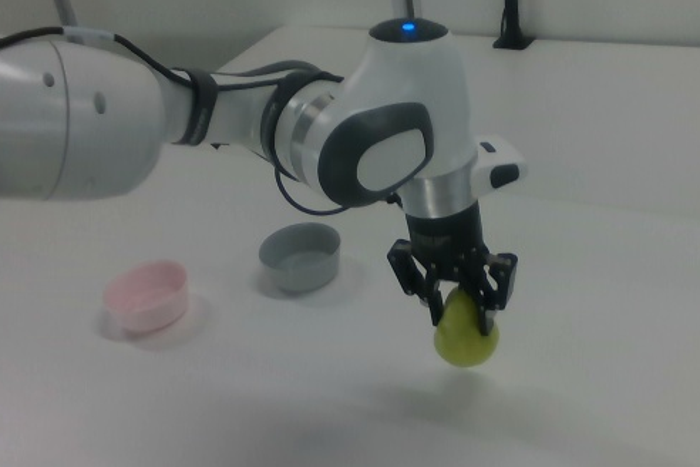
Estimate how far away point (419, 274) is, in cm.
94.9
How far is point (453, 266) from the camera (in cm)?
87.9
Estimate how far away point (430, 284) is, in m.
0.91
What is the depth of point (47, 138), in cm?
54.7
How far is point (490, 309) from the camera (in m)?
0.91
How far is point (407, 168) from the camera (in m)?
0.74
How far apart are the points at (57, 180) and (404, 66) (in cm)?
29.6
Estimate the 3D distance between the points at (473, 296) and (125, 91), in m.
0.45
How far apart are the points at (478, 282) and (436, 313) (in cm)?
7.5
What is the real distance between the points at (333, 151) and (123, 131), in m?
0.19
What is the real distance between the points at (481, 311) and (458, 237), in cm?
11.2
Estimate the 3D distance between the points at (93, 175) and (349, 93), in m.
0.23
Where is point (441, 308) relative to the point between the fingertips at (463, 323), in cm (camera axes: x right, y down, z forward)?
-2.3, -1.7, 0.8
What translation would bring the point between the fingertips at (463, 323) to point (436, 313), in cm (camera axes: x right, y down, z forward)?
-3.0, -1.2, -0.5
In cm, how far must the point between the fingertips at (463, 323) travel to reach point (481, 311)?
4.8
